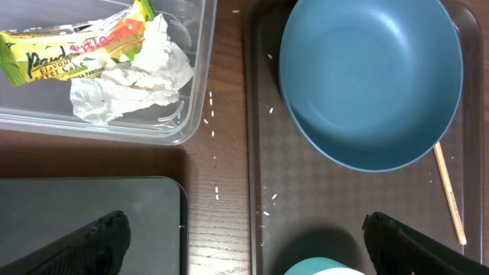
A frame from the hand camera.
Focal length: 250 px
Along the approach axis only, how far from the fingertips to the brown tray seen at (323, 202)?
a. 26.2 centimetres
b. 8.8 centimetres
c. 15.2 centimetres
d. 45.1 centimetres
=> c
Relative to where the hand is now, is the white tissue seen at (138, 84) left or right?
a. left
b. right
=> a
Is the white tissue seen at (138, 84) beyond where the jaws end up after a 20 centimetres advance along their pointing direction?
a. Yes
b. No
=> b
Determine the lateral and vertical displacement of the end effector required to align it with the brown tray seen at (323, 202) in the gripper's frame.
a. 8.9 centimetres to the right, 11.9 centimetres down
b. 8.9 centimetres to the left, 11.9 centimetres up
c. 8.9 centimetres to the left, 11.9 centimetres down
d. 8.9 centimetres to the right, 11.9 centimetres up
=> a
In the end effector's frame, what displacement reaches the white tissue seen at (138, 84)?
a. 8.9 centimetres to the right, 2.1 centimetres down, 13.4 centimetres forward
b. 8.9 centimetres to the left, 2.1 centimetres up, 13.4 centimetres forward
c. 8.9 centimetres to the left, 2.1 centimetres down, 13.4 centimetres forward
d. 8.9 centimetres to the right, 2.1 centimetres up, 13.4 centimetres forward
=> b
